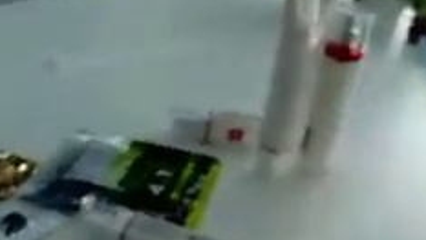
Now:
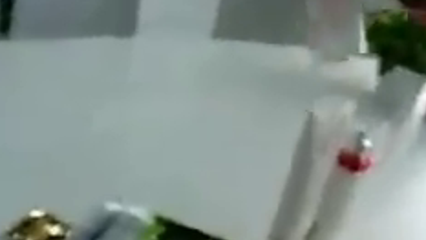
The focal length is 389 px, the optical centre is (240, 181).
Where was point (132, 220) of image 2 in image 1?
[104, 148]
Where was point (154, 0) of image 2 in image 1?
out of view
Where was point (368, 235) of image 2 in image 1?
[366, 144]
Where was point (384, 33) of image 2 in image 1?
out of view
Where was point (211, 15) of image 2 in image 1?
out of view
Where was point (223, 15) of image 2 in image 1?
out of view
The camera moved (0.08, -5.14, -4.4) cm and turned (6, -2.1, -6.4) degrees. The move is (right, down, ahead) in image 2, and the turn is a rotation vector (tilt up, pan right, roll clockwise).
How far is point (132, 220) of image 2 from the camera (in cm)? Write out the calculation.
Match in image 1: (104, 148)
Lens distortion: too large to triangulate
Estimated depth ≈ 41.8 cm
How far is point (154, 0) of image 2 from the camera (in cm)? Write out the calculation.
Match in image 1: out of view, so can't triangulate
Estimated depth ≈ 258.3 cm
